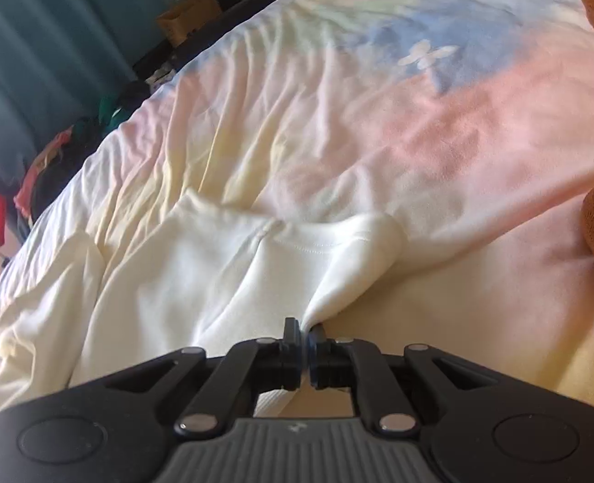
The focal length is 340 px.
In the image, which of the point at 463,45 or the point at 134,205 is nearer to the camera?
the point at 463,45

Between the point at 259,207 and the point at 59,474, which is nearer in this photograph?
the point at 59,474

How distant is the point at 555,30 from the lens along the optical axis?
242mm

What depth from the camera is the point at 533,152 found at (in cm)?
19.3

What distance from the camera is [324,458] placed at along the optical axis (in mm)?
47

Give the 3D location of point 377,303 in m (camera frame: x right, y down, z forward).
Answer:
(0.047, 0.036, 0.194)

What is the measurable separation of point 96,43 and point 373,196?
1664mm

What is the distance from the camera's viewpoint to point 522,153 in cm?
19.8

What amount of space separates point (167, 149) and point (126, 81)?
51.83 inches

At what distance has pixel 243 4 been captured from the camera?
98.8cm

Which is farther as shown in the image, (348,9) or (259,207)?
(348,9)

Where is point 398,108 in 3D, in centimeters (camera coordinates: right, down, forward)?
(9.4, -12.4, 29.1)

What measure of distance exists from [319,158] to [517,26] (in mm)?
298

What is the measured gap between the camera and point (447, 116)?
10.01 inches

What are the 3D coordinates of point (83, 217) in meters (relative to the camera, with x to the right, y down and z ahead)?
(-0.345, -0.039, 0.474)

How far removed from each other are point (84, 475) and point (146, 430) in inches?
0.63

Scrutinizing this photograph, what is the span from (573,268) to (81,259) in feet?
1.496

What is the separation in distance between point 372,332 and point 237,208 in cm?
18.3

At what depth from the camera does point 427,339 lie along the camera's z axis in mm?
168

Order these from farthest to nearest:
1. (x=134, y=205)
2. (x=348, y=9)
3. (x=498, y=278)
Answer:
(x=348, y=9) → (x=134, y=205) → (x=498, y=278)

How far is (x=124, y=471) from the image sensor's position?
40 millimetres

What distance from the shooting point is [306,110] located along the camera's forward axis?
1.178 ft

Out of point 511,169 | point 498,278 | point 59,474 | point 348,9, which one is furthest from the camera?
point 348,9
